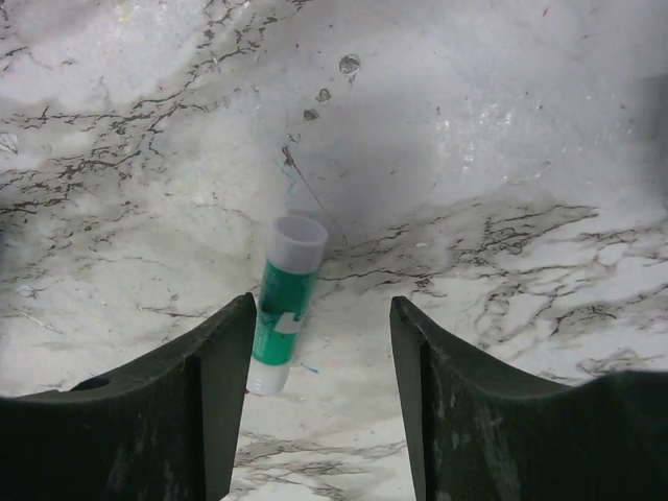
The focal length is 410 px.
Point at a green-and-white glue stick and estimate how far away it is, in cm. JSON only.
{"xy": [297, 239], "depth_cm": 14.7}
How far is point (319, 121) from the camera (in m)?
0.13
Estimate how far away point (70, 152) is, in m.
0.14
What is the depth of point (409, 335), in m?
0.11
